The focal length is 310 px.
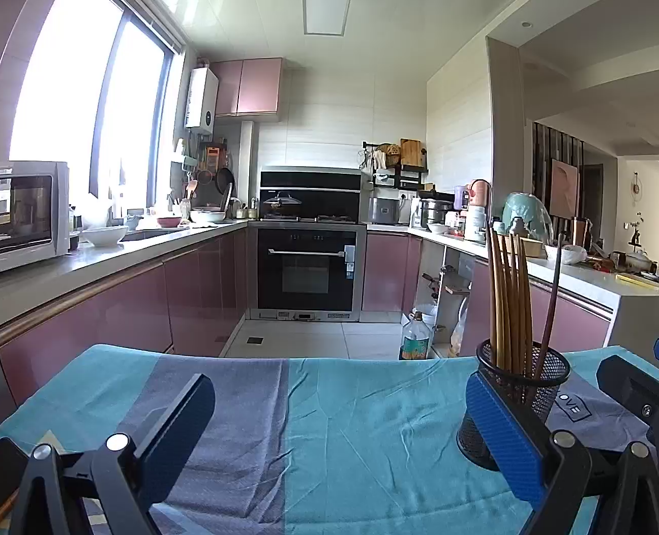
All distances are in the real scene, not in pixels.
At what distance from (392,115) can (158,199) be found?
2.24 meters

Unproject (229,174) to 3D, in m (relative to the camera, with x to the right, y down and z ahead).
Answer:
(-0.932, -0.871, 2.722)

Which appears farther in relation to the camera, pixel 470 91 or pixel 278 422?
pixel 470 91

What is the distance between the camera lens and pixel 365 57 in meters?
2.30

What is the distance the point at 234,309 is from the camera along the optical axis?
2091mm

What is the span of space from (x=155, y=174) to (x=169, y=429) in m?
2.46

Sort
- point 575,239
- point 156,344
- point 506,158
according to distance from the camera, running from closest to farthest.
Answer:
point 156,344 < point 575,239 < point 506,158

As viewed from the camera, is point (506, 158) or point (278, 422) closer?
point (278, 422)

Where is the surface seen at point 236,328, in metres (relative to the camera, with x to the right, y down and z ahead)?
(-0.667, 0.434, 2.147)

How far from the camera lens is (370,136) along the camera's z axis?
110.83 inches

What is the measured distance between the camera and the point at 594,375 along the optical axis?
0.33 metres

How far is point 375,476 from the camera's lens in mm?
211

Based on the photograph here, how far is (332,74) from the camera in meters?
2.65

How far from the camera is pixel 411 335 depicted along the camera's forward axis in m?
1.80

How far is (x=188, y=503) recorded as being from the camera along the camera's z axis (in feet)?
0.54

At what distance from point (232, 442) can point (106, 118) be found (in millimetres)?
1929

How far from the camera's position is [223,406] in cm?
29.1

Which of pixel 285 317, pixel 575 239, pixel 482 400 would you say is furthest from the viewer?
pixel 285 317

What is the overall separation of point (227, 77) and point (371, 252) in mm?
2055

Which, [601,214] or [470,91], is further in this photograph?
[601,214]

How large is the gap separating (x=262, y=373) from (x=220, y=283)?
1.50 meters

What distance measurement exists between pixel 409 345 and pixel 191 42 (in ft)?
9.28

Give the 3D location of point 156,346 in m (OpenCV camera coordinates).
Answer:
(-0.578, 0.256, 0.906)
